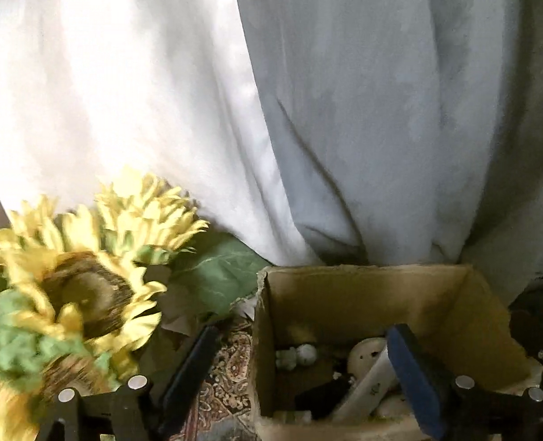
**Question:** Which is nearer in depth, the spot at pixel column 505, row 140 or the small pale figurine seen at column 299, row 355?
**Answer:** The spot at pixel column 505, row 140.

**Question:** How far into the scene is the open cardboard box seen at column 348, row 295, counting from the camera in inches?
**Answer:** Around 10.3 in.

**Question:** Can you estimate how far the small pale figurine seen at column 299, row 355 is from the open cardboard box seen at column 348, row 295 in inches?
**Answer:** Around 3.9 in.

